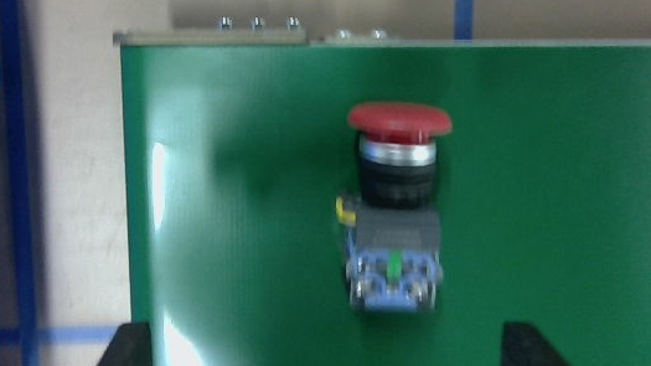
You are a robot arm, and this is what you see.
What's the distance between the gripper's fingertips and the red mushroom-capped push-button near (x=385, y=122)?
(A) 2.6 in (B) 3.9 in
(B) 3.9 in

